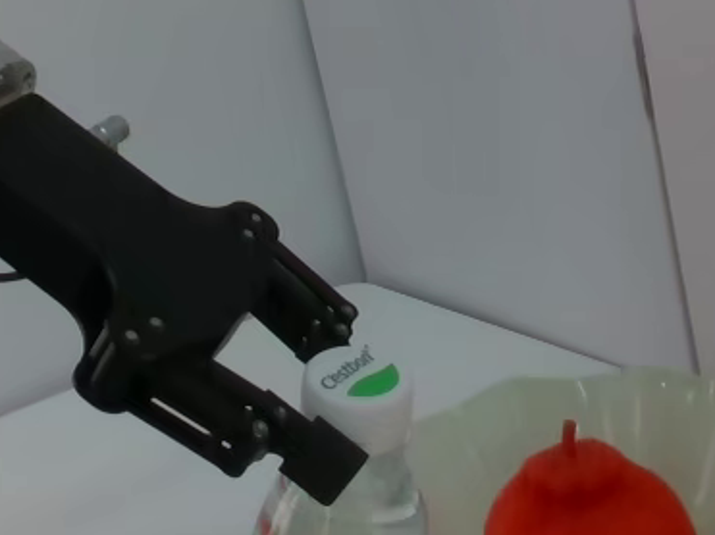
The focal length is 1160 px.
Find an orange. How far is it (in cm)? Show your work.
Pixel: (586, 526)
Endpoints: (488, 515), (687, 515)
Span in the image = 687 - 488 = 199 px
True span ≈ 7.9 cm
Distance from the camera = focal length * true span / span in the image = 1160 * 7.9 / 199 = 46.1 cm
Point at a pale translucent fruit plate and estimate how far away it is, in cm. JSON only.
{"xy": [698, 428], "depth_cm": 54.6}
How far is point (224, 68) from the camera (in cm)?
93.4
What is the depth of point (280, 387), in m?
0.799
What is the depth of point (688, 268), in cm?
63.4
